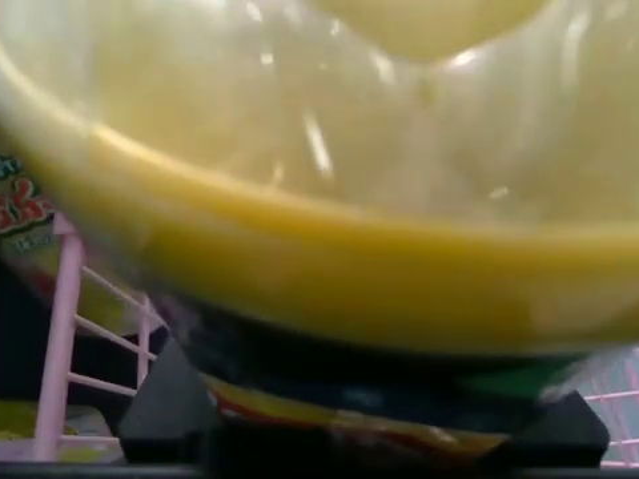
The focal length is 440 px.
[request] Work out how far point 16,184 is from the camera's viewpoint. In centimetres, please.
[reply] 26.4 cm, roughly.
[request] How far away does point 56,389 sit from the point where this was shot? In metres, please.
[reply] 0.142 m.
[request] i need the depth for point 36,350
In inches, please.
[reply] It's roughly 14.4 in from the lens.
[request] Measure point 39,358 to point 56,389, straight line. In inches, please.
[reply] Looks like 10.7 in.
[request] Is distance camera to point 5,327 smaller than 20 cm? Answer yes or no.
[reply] no
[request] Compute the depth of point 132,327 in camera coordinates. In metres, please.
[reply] I'd estimate 0.331 m.
